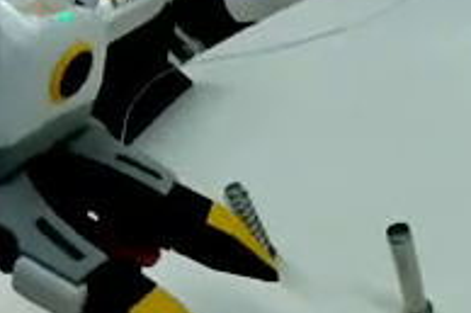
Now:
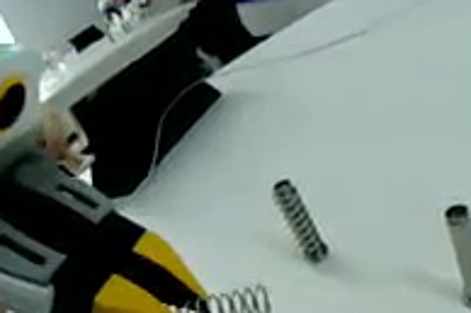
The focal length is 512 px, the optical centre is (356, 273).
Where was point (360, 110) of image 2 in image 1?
[325, 111]
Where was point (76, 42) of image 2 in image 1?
hidden
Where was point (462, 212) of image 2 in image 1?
[404, 230]
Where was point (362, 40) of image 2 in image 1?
[338, 38]
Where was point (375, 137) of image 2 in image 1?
[336, 140]
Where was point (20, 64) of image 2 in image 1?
moved
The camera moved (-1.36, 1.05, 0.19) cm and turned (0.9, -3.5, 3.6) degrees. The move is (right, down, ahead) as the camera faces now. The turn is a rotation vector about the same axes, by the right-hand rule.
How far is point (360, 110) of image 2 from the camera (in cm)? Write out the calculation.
Same point in image 1: (325, 111)
Lens distortion: too large to triangulate
Depth by eye ≈ 47.8 cm
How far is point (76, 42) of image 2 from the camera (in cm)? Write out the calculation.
Same point in image 1: hidden, so can't triangulate
Depth by eye ≈ 268.6 cm
